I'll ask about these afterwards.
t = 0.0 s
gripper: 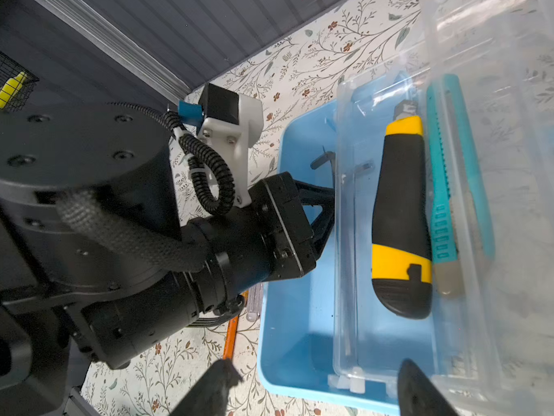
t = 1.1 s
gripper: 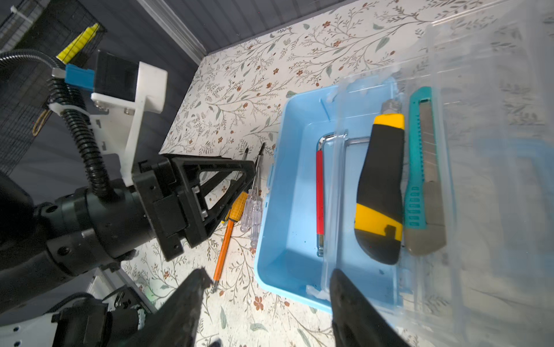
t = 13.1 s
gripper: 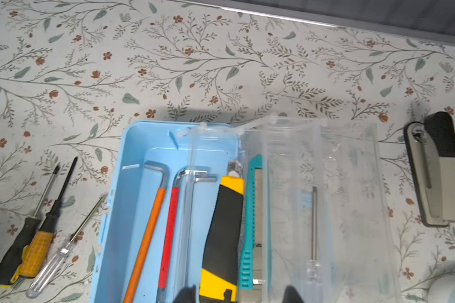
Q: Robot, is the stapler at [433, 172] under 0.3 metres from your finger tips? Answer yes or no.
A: no
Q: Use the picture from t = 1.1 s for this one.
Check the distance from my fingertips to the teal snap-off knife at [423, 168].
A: about 0.174 metres
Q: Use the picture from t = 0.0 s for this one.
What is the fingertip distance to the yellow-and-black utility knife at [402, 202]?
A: about 0.131 metres
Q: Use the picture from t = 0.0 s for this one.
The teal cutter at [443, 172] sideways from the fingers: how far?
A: 0.091 metres to the right
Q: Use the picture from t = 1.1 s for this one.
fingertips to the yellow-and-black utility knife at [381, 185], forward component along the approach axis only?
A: about 0.095 metres
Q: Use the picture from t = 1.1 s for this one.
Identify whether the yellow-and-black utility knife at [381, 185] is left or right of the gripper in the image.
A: right
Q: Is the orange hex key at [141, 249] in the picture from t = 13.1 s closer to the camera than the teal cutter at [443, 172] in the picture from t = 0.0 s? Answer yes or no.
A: no
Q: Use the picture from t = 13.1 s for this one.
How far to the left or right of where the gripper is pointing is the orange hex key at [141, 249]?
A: 0.130 metres to the left
